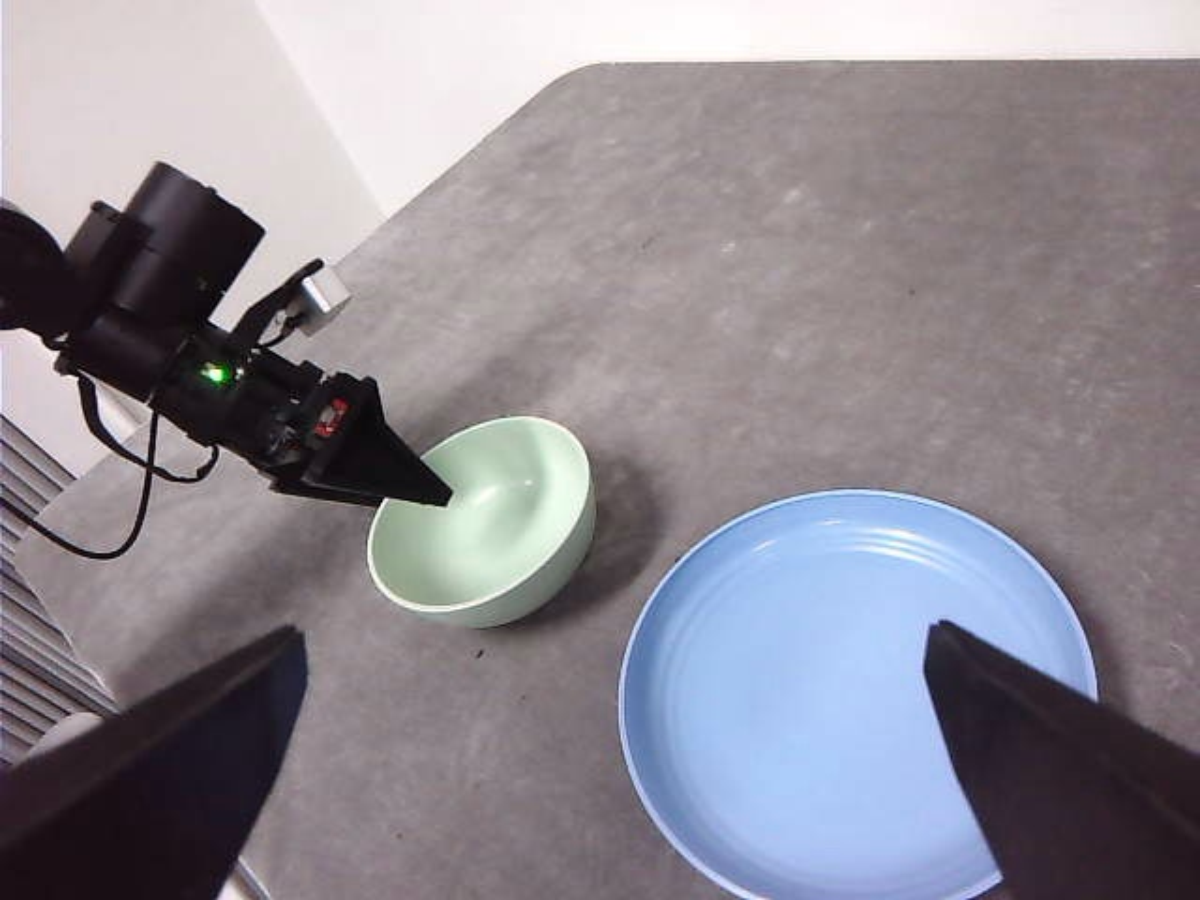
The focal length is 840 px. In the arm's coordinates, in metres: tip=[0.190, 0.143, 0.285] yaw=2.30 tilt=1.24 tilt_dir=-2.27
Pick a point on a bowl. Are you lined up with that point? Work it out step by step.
Bowl: at (497, 516)
Spot straight below the gripper: below the image
Error right in the image: about -0.169 m
Error up in the image: about 0.292 m
Image right, in the arm's axes = (cos(yaw), sin(yaw)) = (cos(2.30), sin(2.30)) = (-0.666, 0.746)
Image up, in the arm's axes = (-sin(yaw), cos(yaw)) = (-0.746, -0.666)
Move = error right * image right + error up * image up = -0.169 * (-0.666, 0.746) + 0.292 * (-0.746, -0.666) = (-0.105, -0.321) m
Goal = tip + move = (0.190, 0.143) + (-0.105, -0.321) = (0.085, -0.178) m
Length of the move = sqrt((-0.105)^2 + (-0.321)^2) = 0.338 m
Lined up (within 0.02 m)? 0.338 >= 0.02, so no
